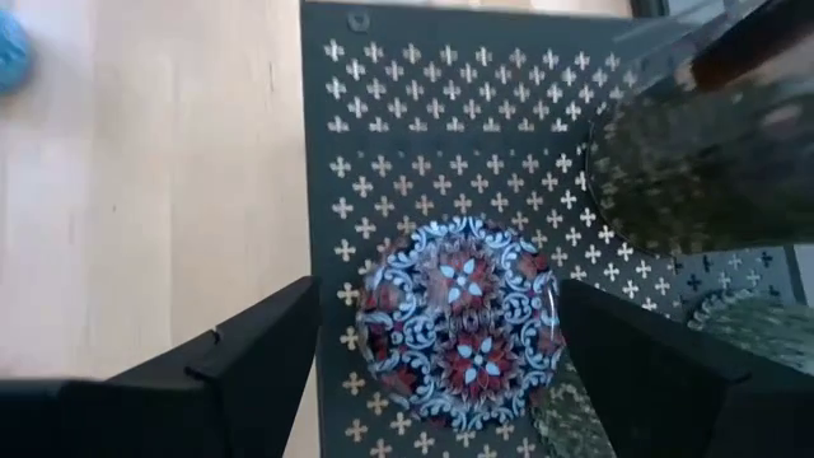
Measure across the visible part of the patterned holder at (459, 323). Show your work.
Actual size ≈ 6.0 cm
Edge pixels: (446, 222), (470, 430)
Apparent size = √((470 − 446)² + (430 − 222)²) = 209 px
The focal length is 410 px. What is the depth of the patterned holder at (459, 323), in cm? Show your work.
Depth = focal length × actual size / apparent size = 410 × 6.0 / 209 = 11.8 cm
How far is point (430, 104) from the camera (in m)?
0.170
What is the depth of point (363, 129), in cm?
16.3
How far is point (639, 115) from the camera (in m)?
0.155
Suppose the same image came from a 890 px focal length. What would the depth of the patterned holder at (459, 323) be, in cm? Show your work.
Depth = focal length × actual size / apparent size = 890 × 6.0 / 209 = 25.6 cm
